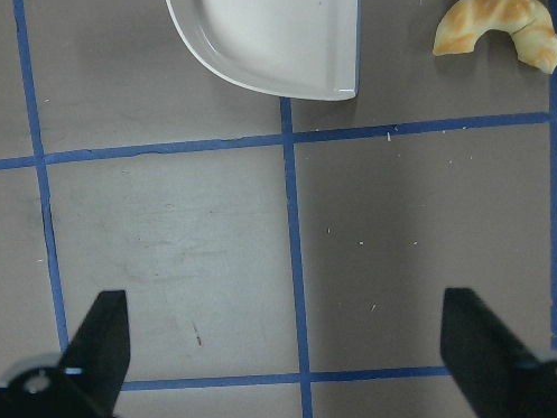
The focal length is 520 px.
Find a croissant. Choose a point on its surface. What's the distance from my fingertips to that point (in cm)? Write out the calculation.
Where the fingertips would meet: pixel (285, 293), depth ≈ 15.9 cm
Croissant: pixel (493, 8), depth ≈ 43.2 cm
Ahead = object depth - fingertip depth = 43.2 - 15.9 = 27.3 cm
Right of the fingertips ≈ 19.1 cm
Down from the fingertips ≈ -16.9 cm
Straight-line distance = sqrt(ahead^2 + right^2 + down^2) = sqrt(27.3^2 + 19.1^2 + (-16.9)^2) = 37.4 cm
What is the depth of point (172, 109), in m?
0.487
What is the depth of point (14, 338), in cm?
53.1
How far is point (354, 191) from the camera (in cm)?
48.8
